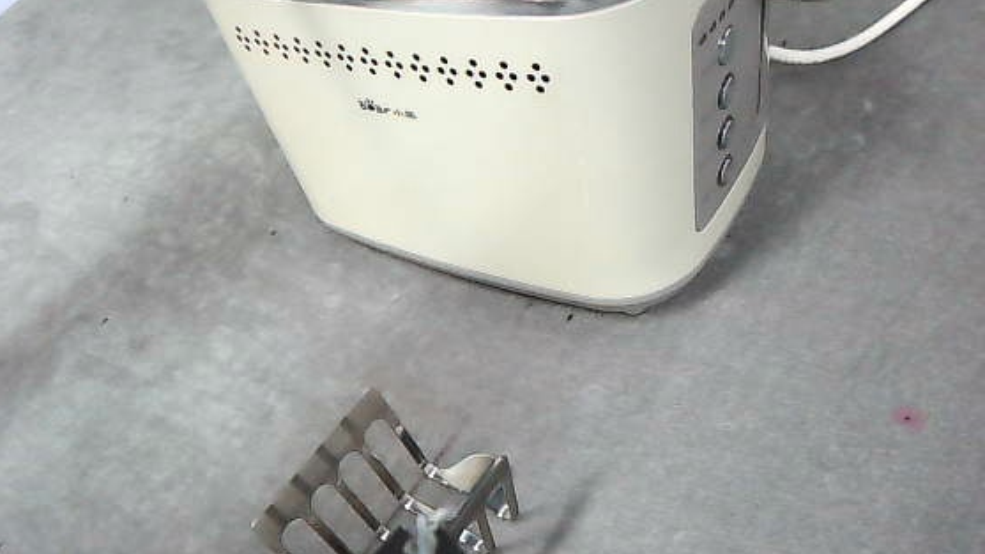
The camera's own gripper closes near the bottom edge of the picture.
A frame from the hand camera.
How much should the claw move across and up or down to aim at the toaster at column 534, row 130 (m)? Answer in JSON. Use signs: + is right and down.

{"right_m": 0.041, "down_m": -0.054}

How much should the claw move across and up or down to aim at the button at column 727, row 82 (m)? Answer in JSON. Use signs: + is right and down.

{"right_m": 0.119, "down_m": -0.071}

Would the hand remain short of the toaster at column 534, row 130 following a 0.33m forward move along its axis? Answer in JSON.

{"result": false}

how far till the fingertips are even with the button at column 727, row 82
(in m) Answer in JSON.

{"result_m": 0.230}

